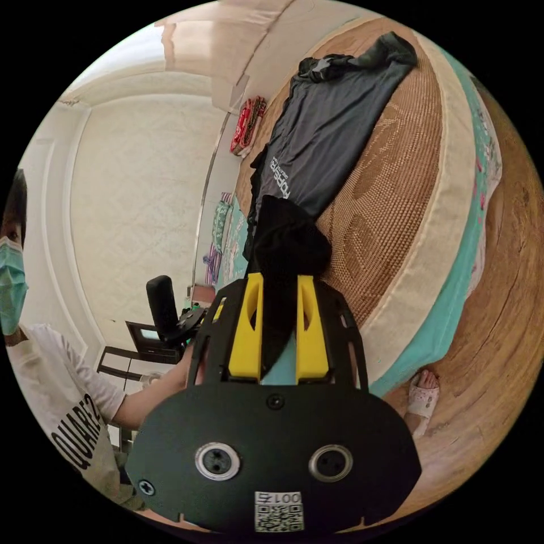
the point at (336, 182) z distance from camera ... 8 inches.
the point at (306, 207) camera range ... 11 inches.
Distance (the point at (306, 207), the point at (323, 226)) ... 3 inches.
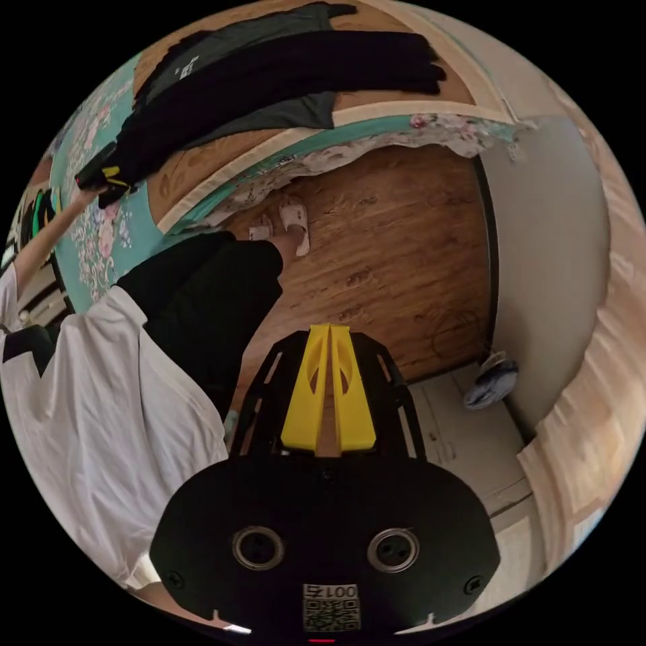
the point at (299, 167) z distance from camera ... 23 inches.
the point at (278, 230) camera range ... 43 inches.
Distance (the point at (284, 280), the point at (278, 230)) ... 14 inches.
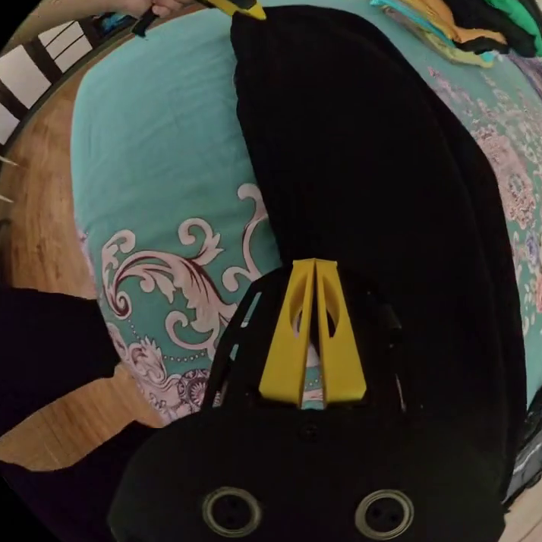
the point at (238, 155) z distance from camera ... 8 inches.
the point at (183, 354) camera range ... 8 inches.
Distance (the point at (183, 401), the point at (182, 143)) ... 11 inches.
